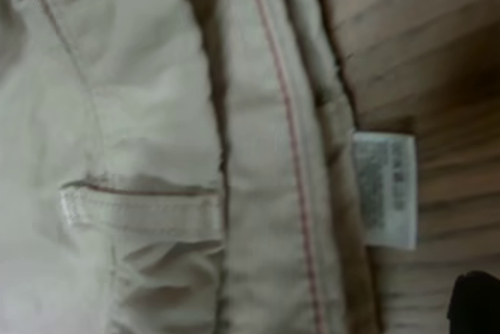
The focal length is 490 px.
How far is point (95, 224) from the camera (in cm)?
17.4
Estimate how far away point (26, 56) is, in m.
0.18
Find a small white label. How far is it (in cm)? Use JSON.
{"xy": [384, 150], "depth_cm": 14.2}
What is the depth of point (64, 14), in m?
0.16
